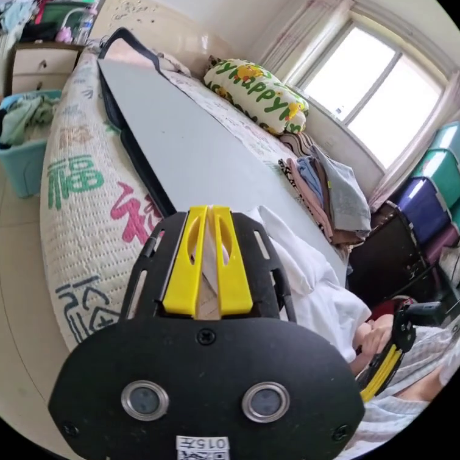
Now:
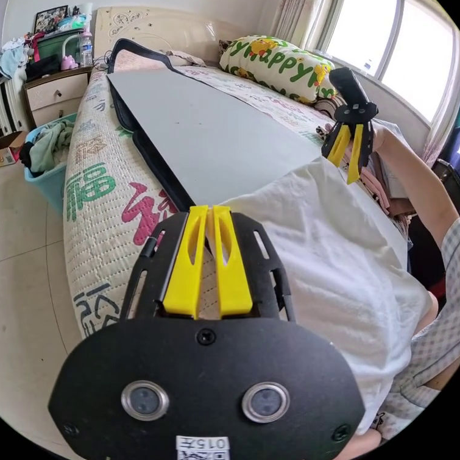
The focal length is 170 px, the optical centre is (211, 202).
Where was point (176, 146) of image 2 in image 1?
[162, 156]
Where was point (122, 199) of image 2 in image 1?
[111, 196]
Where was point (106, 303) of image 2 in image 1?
[95, 295]
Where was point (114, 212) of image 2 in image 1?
[103, 208]
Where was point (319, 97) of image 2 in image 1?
[286, 131]
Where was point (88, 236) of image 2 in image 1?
[75, 228]
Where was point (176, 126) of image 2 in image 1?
[162, 135]
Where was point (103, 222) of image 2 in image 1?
[92, 216]
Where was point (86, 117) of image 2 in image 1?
[72, 101]
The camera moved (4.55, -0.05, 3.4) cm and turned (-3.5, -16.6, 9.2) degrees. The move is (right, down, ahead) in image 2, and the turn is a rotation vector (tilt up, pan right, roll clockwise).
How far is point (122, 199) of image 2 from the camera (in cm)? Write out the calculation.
In image 1: (111, 196)
Lens distortion: too large to triangulate
Depth ≈ 21.2 cm
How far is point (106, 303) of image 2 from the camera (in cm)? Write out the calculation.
In image 1: (95, 295)
Lens distortion: too large to triangulate
Depth ≈ 13.1 cm
